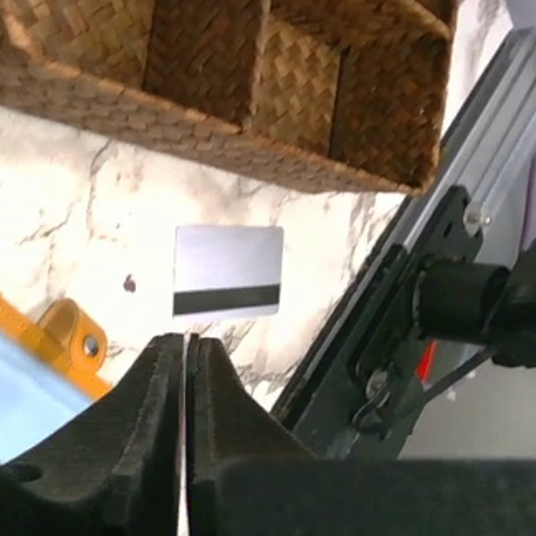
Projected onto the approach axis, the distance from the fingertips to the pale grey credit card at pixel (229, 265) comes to 161 millimeters.
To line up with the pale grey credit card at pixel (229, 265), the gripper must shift right.
